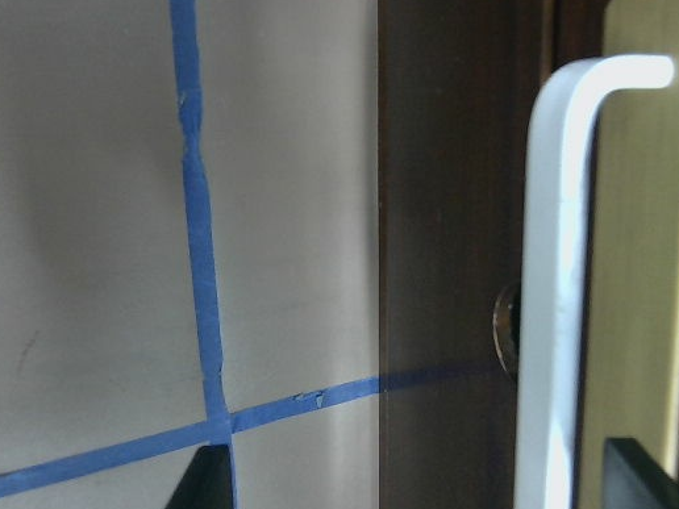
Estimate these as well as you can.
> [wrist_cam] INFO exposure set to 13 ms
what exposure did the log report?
The log reports an exposure of 13 ms.
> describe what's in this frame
A close view of a white bar-shaped handle in front of a dark brown panel, next to a pale grey surface marked with crossing strips of blue tape.
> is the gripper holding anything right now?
No, it doesn't appear to be holding anything; only the dark finger tips show at the bottom edge.
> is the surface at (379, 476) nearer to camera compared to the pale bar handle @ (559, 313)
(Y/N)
N
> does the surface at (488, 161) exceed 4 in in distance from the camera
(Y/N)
Y
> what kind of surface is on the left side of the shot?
Pale grey, smooth surface with tape lines
